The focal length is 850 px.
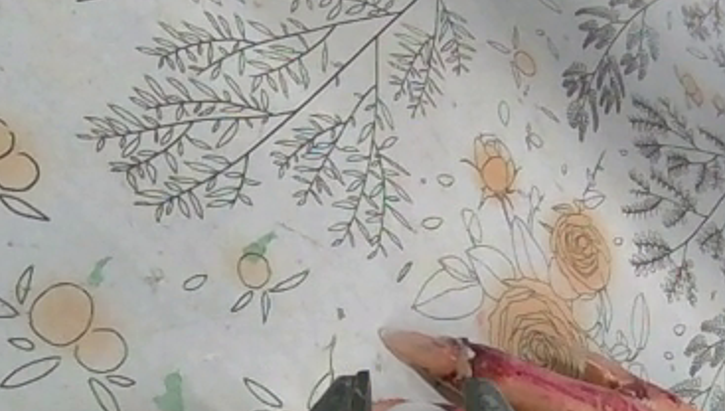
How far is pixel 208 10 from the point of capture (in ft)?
0.696

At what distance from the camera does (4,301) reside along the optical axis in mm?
158

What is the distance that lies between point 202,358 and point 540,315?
0.342ft

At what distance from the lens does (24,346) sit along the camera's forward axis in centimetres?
15.6

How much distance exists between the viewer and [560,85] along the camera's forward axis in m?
0.286

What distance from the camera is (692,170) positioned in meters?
0.316

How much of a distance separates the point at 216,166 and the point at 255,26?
0.141 feet

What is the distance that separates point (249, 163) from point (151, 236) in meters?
0.032

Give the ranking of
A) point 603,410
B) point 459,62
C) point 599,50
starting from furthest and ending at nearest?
point 599,50 → point 459,62 → point 603,410

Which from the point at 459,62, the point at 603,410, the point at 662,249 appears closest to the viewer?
the point at 603,410

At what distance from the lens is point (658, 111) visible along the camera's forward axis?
31.8 cm

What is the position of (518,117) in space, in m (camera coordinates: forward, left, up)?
(0.267, -0.049, 0.027)

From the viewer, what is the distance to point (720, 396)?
0.894 feet

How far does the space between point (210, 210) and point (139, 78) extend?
33 mm

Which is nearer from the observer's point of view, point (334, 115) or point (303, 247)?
point (303, 247)

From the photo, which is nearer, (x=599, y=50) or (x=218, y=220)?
(x=218, y=220)

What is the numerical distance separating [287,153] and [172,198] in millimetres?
34

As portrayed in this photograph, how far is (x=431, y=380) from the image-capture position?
0.204 metres

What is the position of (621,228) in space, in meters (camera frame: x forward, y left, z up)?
(0.276, -0.086, -0.008)

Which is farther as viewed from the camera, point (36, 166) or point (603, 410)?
point (603, 410)

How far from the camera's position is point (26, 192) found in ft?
0.553

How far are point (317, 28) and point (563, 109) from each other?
9.5cm

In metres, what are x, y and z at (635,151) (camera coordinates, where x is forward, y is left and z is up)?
(0.298, -0.097, 0.019)
